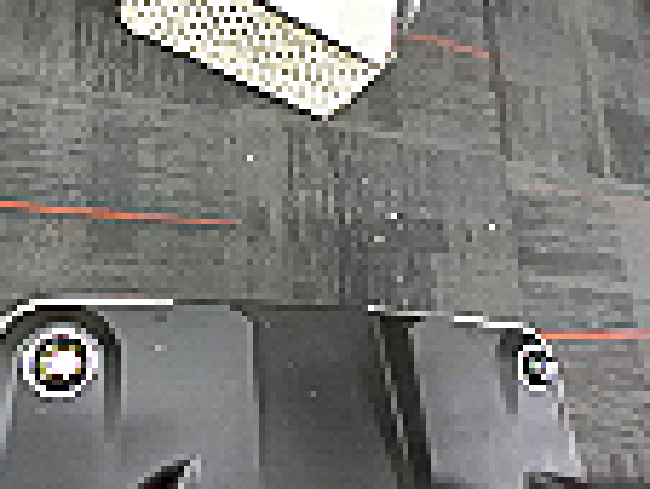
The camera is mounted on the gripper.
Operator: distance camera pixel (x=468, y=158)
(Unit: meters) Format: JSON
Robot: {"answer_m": 1.118}
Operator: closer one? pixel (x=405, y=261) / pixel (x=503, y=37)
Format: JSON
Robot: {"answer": "pixel (x=405, y=261)"}
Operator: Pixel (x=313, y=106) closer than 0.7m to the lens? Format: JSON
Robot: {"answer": false}
